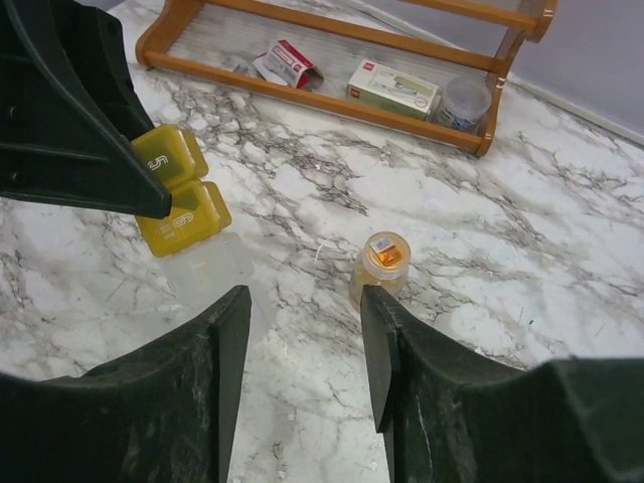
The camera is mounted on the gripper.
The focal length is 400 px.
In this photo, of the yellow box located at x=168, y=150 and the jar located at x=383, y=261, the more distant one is the jar.
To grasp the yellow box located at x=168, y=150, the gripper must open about 26 mm.
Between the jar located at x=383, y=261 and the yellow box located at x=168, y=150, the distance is 196 mm.
